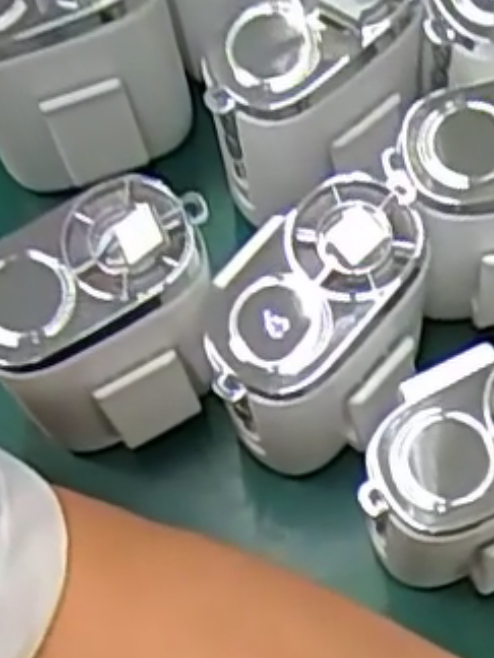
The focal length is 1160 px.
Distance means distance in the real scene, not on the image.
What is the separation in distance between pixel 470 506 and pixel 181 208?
110mm

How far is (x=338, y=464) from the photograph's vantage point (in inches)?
14.59

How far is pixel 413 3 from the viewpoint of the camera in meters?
0.341

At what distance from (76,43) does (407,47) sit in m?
0.095

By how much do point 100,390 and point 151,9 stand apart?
116mm

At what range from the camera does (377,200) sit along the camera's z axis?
31.3 centimetres

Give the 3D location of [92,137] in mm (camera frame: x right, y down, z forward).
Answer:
(-48, -60, 386)

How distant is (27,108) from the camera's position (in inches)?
14.51

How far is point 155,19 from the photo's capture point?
367mm

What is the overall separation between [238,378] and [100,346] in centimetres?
4.0

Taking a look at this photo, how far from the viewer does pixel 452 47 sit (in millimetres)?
343

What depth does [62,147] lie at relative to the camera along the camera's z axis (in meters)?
0.386

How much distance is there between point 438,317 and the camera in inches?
14.79

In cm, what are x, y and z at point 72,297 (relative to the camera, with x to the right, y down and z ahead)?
(-4.6, -0.8, 31.6)

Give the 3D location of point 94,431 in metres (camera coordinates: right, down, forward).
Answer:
(-0.047, 0.032, 0.364)

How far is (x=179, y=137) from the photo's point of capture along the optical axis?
0.415 meters

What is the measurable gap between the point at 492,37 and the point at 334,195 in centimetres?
7.3

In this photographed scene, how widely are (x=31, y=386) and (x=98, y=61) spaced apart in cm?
10.1
